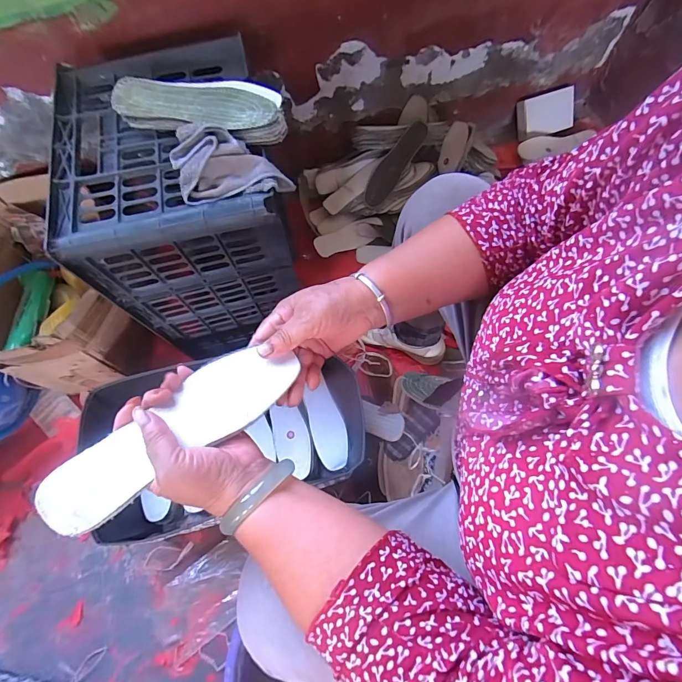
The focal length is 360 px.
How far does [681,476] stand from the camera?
15.4 cm

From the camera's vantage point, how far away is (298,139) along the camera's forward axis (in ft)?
2.939

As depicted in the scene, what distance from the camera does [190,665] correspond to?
66.9 cm

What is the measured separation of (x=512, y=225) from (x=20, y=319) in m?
0.871

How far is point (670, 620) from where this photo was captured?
141 millimetres

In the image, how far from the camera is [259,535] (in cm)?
27.7

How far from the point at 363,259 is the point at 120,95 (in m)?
0.602

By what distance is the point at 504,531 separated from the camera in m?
0.229

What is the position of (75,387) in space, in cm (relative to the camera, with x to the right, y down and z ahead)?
(-59.8, 10.5, 82.2)

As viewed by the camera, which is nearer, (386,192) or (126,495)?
(126,495)

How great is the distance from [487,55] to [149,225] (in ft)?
2.930

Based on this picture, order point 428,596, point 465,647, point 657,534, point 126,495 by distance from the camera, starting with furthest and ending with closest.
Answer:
point 126,495 > point 428,596 > point 465,647 > point 657,534

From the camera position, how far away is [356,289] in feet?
1.126

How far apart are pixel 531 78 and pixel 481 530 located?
1.166m

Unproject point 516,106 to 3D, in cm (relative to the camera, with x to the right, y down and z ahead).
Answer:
(49.7, -66.5, 103.4)

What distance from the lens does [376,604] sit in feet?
0.799

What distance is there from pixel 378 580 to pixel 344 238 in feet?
2.655

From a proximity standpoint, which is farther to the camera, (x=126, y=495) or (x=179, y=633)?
(x=179, y=633)

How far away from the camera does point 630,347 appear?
0.186 m

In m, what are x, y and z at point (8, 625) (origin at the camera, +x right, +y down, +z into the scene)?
(-0.642, 0.549, 0.704)

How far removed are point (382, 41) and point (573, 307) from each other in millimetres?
791

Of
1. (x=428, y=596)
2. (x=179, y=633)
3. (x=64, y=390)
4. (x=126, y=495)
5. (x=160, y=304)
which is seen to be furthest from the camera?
(x=64, y=390)

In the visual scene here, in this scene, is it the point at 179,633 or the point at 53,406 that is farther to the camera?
the point at 53,406
